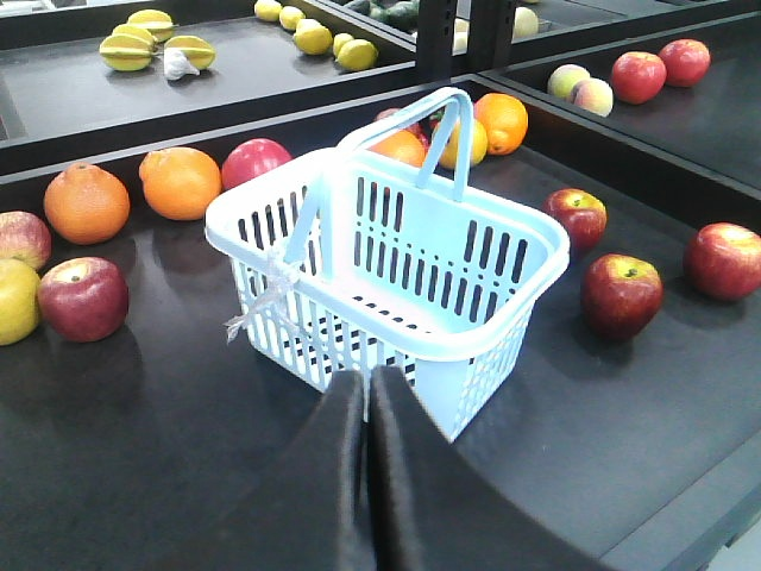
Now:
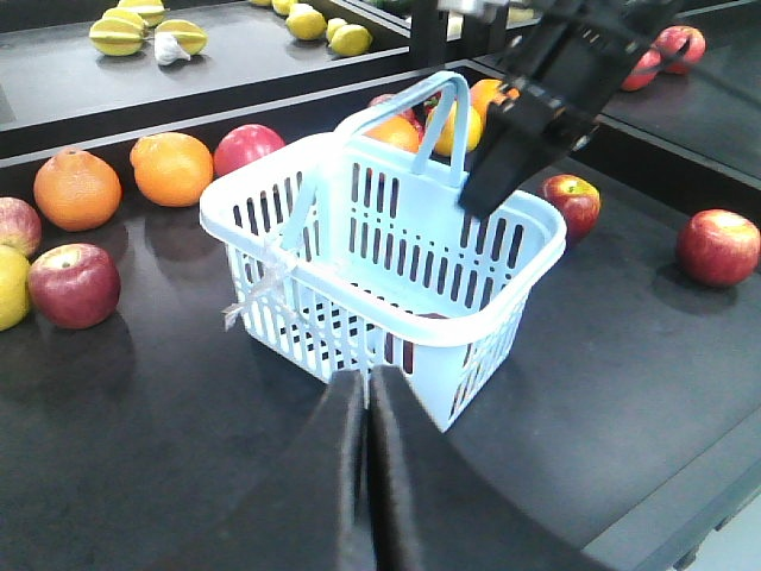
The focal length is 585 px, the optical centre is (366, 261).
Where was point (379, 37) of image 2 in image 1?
[385, 52]
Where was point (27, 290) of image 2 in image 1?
[37, 304]
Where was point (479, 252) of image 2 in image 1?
[483, 267]
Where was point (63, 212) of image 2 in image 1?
[73, 225]
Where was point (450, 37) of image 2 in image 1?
[455, 52]
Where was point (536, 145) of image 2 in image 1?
moved
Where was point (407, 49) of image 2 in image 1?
[413, 63]
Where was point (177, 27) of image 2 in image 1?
[186, 43]
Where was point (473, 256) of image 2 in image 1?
[478, 270]
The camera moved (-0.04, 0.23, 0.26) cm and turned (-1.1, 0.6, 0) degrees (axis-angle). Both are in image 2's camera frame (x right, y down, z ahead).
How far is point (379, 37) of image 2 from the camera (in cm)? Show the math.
Same point in image 1: (385, 52)
Lens distortion: small
With the camera's turn undone = (385, 52) rotated by (1.1, -0.6, 0) degrees = (379, 39)
Parallax in y = 39 − 37 = 2 px, too small to triangulate
Depth ≈ 120.6 cm
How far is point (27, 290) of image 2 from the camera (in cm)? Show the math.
Same point in image 1: (37, 304)
Lens distortion: small
With the camera's turn undone = (37, 304) rotated by (1.1, -0.6, 0) degrees = (29, 293)
Parallax in y = 293 − 290 = 3 px, too small to triangulate
Depth ≈ 57.1 cm
